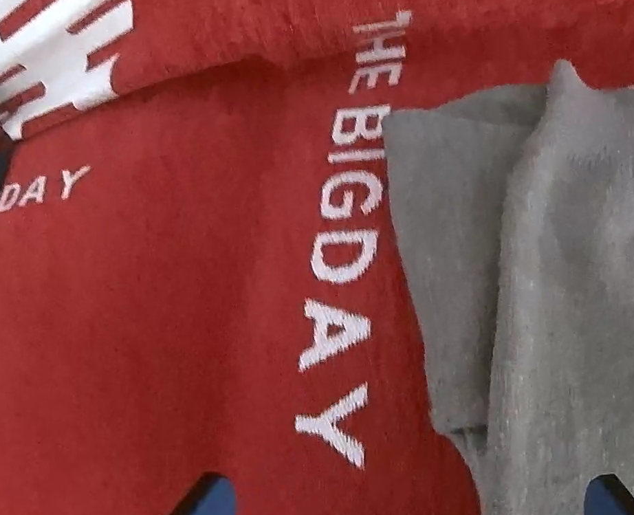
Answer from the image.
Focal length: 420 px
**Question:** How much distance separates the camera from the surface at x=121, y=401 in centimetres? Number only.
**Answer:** 20.8

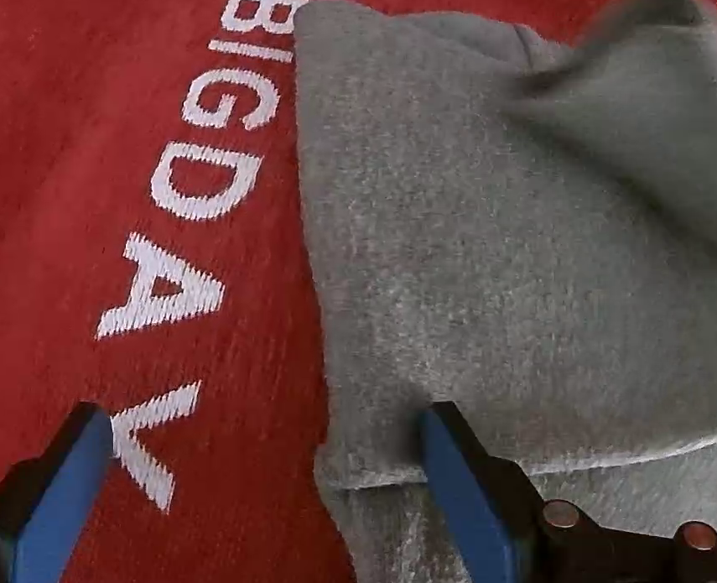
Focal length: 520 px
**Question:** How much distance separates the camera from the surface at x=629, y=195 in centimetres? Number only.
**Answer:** 15.2

